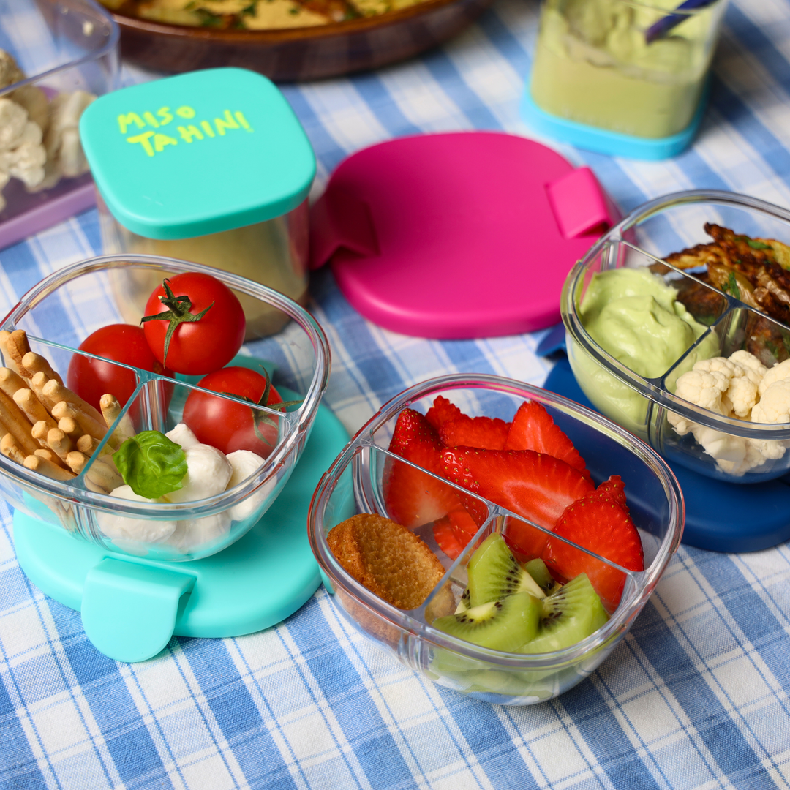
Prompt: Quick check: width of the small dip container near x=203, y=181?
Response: approximately 9.3 cm

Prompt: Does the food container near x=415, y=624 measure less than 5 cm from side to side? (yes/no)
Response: no

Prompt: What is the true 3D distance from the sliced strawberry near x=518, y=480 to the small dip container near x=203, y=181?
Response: approximately 16.0 cm

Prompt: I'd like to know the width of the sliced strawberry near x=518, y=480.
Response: approximately 3.0 cm

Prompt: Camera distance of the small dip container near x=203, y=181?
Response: approximately 46.3 cm

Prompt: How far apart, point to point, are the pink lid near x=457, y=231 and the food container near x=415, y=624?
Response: approximately 21.7 cm

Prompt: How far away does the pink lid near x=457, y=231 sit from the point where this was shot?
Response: approximately 54.5 cm

